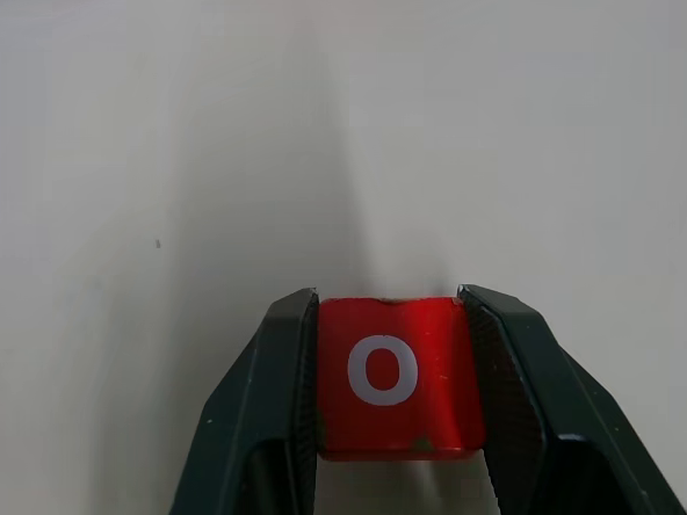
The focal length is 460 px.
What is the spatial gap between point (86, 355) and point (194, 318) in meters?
0.03

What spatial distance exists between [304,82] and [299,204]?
0.155ft

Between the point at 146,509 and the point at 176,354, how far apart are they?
32mm

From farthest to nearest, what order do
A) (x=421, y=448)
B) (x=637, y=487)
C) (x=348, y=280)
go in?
(x=348, y=280)
(x=421, y=448)
(x=637, y=487)

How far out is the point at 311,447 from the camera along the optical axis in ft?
0.25

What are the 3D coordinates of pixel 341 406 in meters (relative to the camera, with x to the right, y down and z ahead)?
(0.000, 0.027, 0.085)

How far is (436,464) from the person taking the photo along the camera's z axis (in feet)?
0.32

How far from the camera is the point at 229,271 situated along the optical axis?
116 mm

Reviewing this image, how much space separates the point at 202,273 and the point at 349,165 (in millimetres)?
50

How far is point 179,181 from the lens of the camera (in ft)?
0.43

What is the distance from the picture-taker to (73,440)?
0.10 m

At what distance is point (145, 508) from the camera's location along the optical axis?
9.1 centimetres

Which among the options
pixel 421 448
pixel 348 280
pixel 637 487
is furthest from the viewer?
pixel 348 280

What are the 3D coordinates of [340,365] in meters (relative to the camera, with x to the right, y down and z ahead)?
(-0.001, 0.021, 0.087)

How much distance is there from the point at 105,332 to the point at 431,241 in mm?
83

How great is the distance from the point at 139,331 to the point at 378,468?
63 mm

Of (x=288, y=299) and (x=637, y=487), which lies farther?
(x=288, y=299)

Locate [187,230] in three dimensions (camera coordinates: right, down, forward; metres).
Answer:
(-0.042, -0.007, 0.123)

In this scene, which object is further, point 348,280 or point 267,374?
point 348,280

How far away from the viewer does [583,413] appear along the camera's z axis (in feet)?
0.20

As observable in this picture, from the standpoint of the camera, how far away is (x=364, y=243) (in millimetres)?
118

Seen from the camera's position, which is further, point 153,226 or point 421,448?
point 153,226

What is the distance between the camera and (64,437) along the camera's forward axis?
9.8 centimetres
